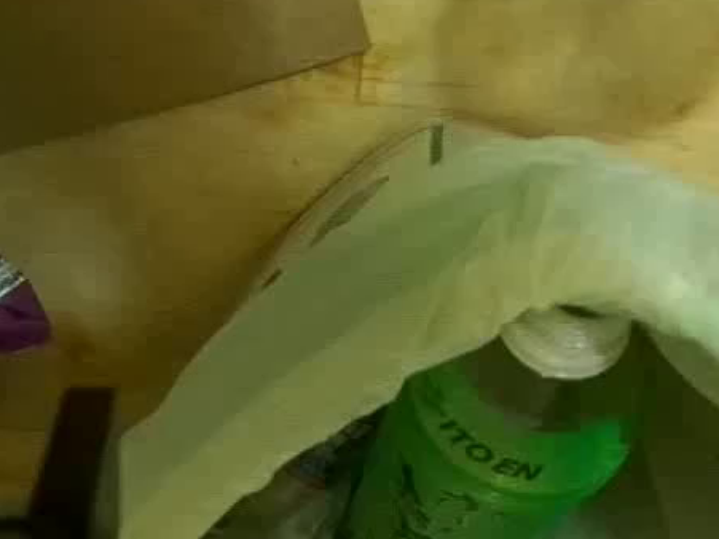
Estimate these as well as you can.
How far away from the viewer does the spot at (330, 55) sit? A rough figure will do. Reply in plain English.
Answer: Roughly 43 centimeters.
How far away from the viewer does the spot at (93, 7) sit? A rough figure will do. Reply in plain English.
Answer: Roughly 42 centimeters.
How far away from the viewer does the spot at (670, 163) sit? A rough figure will do. Reply in plain English.
Answer: Roughly 45 centimeters.
